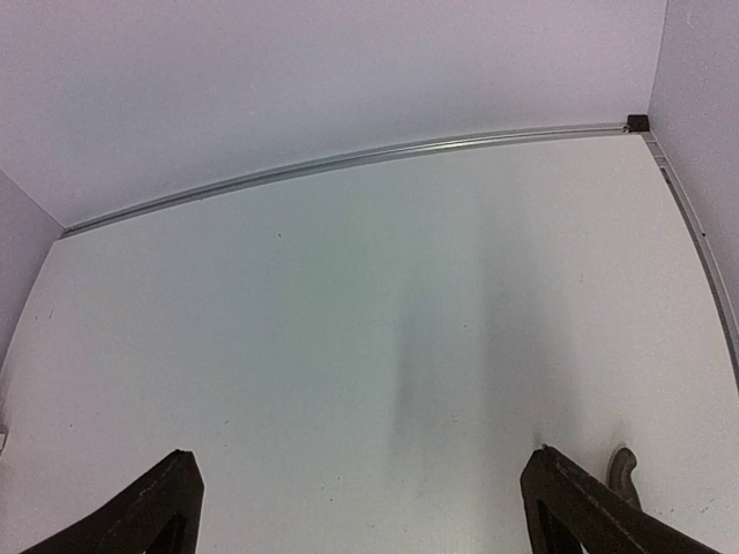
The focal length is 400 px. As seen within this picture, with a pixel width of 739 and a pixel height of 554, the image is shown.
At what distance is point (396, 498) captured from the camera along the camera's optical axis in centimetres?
28.5

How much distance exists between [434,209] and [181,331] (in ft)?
1.082

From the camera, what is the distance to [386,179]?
473 millimetres

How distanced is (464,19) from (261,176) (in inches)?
14.26

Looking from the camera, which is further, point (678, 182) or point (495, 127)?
point (495, 127)

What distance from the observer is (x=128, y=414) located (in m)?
0.407

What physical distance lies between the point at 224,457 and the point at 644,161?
564 millimetres

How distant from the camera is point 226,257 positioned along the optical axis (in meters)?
0.488

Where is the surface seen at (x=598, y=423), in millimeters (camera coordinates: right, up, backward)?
(190, -116, -265)

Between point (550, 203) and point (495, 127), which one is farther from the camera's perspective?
point (495, 127)

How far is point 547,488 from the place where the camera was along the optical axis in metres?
0.085

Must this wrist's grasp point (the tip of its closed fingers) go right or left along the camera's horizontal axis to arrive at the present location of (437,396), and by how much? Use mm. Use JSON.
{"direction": "right", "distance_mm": 62}

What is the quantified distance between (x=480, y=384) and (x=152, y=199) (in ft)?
2.103

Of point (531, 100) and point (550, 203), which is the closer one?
point (550, 203)

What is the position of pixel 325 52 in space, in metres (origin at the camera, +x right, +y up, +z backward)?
(-0.042, 0.265, -0.416)

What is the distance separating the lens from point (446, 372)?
33.0 cm

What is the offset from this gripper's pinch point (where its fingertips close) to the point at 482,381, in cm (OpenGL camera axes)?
(9.9, -3.5, -22.2)

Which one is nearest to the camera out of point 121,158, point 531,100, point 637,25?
point 637,25

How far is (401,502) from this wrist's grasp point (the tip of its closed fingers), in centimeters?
23.0

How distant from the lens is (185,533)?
0.263 ft

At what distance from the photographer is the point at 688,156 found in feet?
1.088

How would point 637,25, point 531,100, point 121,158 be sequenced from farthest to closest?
1. point 121,158
2. point 531,100
3. point 637,25

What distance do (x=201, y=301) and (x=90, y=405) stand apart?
0.223 metres

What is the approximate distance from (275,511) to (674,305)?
407mm

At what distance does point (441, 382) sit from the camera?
12.83 inches

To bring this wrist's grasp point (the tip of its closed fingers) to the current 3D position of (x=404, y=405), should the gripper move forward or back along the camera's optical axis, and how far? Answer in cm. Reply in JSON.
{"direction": "forward", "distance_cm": 23.1}

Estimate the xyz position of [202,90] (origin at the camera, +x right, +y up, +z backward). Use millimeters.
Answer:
(-213, 252, -467)
